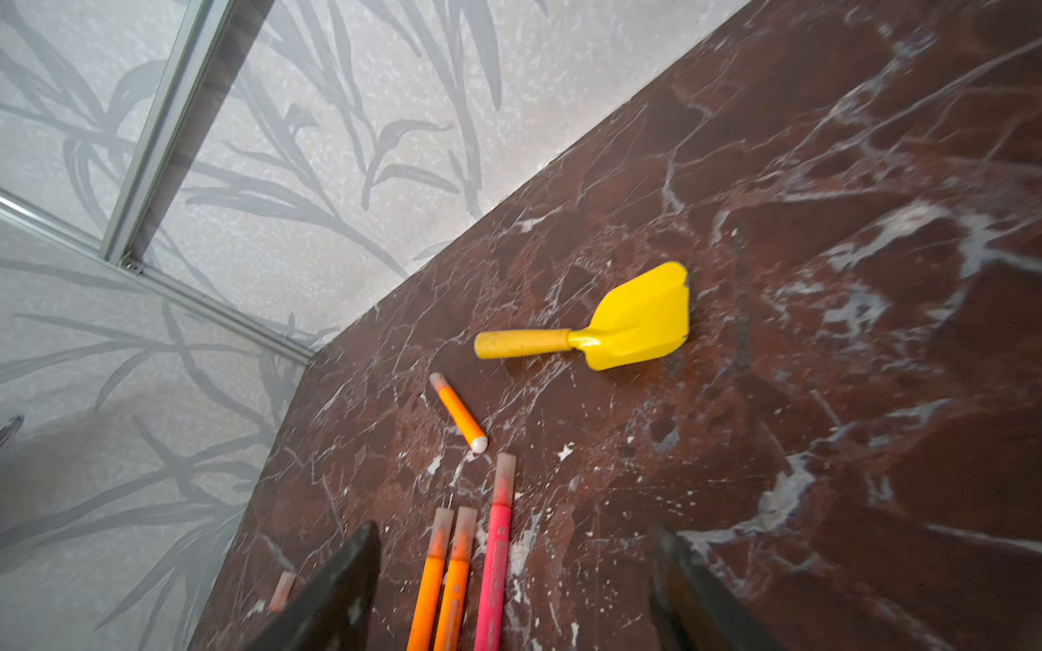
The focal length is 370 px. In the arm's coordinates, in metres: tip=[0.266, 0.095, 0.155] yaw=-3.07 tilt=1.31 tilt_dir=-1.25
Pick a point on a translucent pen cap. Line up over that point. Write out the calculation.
Translucent pen cap: pixel (468, 514)
Going straight down, the gripper lands at: (710, 606)
Error right in the image ~ -0.162 m
Error up in the image ~ 0.071 m
Image right, in the arm's axes = (cos(yaw), sin(yaw)) = (cos(-3.07), sin(-3.07)) = (-0.997, -0.072)
Image up, in the arm's axes = (-sin(yaw), cos(yaw)) = (0.072, -0.997)
Move = error right * image right + error up * image up = -0.162 * (-0.997, -0.072) + 0.071 * (0.072, -0.997) = (0.167, -0.059) m
Goal = tip + move = (0.266, 0.095) + (0.167, -0.059) = (0.433, 0.036) m
Length of the move = sqrt(0.167**2 + (-0.059)**2) = 0.177 m
Already lined up (within 0.02 m)? 0.177 >= 0.02, so no
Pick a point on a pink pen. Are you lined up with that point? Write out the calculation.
Pink pen: pixel (494, 579)
Going straight down, the gripper lands at: (710, 606)
Error right in the image ~ -0.132 m
Error up in the image ~ 0.024 m
Image right, in the arm's axes = (cos(yaw), sin(yaw)) = (cos(-3.07), sin(-3.07)) = (-0.997, -0.072)
Image up, in the arm's axes = (-sin(yaw), cos(yaw)) = (0.072, -0.997)
Move = error right * image right + error up * image up = -0.132 * (-0.997, -0.072) + 0.024 * (0.072, -0.997) = (0.133, -0.014) m
Goal = tip + move = (0.266, 0.095) + (0.133, -0.014) = (0.399, 0.081) m
Length of the move = sqrt(0.133**2 + (-0.014)**2) = 0.134 m
Lined up (within 0.02 m)? 0.134 >= 0.02, so no
